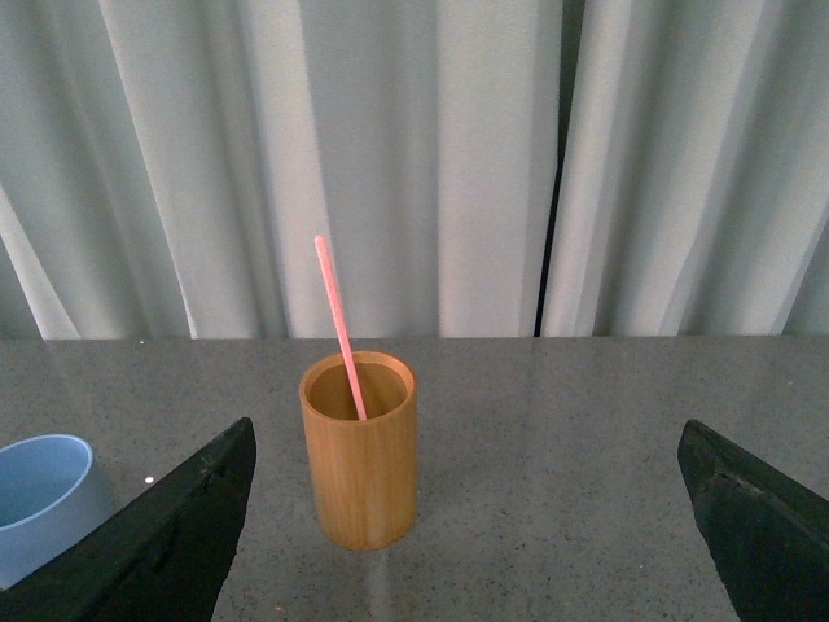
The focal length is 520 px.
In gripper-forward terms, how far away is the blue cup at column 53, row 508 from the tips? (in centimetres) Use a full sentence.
Depth-wise, along the approach, the blue cup at column 53, row 508 lies in front of the fingers by 12.0 centimetres.
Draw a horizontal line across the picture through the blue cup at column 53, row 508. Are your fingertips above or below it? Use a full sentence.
The fingertips appear above the blue cup at column 53, row 508 in the picture.
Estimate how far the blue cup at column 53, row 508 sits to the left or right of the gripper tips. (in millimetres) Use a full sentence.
The lateral shift required before the jaws line up with the blue cup at column 53, row 508 is 214 millimetres left.
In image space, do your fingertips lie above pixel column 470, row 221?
No.
